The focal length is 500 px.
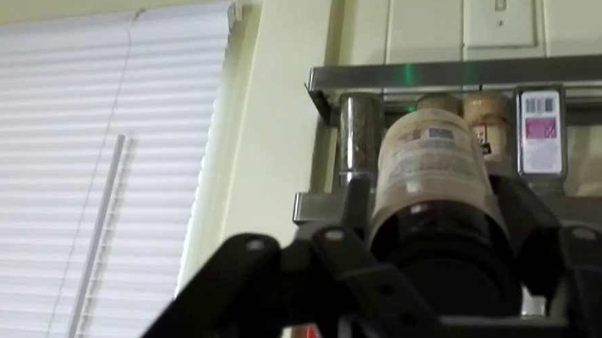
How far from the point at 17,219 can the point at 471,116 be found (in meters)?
0.61

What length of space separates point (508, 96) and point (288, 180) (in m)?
0.22

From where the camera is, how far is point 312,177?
0.49 m

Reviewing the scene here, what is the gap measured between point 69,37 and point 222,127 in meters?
0.33

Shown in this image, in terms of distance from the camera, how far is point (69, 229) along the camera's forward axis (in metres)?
0.68

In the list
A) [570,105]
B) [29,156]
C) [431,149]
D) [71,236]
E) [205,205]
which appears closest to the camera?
[431,149]

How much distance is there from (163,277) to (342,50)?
34.2 centimetres

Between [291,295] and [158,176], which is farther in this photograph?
[158,176]

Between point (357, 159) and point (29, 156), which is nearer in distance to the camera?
point (357, 159)

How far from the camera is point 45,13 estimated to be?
923 mm

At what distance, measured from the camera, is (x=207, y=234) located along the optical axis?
619 mm

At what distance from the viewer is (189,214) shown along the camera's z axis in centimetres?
63.8

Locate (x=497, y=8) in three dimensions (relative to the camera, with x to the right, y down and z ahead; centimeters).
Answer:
(21.2, -17.4, 52.3)

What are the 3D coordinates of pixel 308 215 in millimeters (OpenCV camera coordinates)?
(6, 38, 411)

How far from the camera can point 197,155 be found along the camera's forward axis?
2.182 feet

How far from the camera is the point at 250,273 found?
0.358ft

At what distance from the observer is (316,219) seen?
1.336ft

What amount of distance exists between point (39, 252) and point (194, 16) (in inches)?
15.10

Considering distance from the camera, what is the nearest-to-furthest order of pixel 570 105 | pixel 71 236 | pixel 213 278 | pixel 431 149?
pixel 213 278 → pixel 431 149 → pixel 570 105 → pixel 71 236

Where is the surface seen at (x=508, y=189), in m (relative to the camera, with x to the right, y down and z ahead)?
(0.066, 0.007, 0.156)

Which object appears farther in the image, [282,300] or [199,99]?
[199,99]

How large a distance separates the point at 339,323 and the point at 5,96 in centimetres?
85.0

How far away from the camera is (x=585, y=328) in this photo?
0.273ft
